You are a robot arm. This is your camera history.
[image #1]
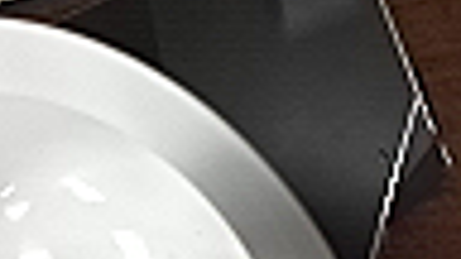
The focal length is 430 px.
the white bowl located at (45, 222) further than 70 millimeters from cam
yes

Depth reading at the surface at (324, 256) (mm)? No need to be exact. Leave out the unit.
111

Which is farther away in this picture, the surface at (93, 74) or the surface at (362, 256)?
surface at (362, 256)

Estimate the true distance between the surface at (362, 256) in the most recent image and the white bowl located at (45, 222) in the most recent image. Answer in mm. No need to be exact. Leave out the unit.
278

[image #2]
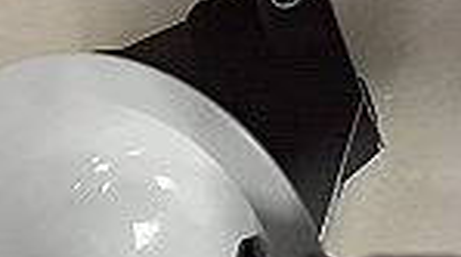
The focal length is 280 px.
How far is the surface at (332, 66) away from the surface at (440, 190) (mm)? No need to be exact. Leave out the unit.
428

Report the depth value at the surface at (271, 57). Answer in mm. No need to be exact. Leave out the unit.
415

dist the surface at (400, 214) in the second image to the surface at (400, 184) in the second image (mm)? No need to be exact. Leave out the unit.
67

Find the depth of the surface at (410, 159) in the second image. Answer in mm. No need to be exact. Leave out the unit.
598

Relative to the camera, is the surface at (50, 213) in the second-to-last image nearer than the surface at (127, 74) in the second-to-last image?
no

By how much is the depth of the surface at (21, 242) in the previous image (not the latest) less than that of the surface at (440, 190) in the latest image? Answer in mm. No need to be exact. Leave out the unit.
438

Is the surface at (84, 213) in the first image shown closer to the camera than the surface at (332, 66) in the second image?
yes

